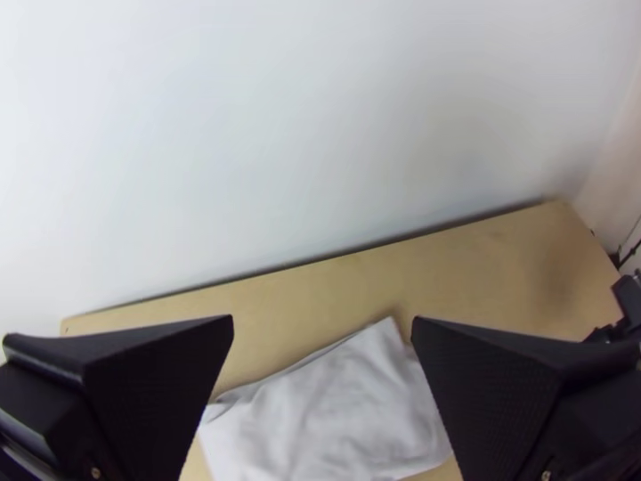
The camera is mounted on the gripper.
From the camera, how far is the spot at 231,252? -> 482 millimetres.
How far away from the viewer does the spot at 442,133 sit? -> 427 millimetres.
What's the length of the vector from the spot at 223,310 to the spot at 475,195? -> 530 millimetres.
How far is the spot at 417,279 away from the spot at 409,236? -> 131 millimetres.
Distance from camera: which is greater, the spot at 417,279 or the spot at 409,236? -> The spot at 409,236.
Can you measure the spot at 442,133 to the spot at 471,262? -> 238 millimetres.
